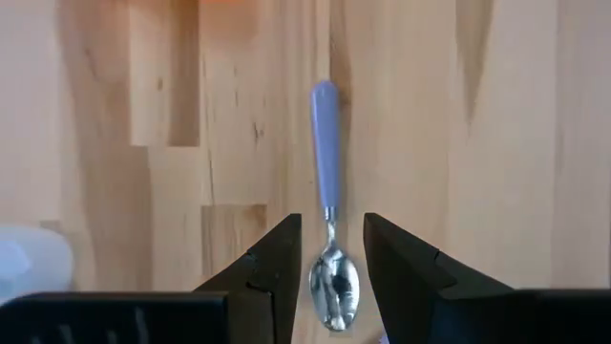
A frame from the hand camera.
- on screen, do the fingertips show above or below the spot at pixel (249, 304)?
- Above.
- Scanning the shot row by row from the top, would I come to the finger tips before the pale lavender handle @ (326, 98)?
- No.
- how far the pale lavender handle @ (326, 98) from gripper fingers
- 127 millimeters.
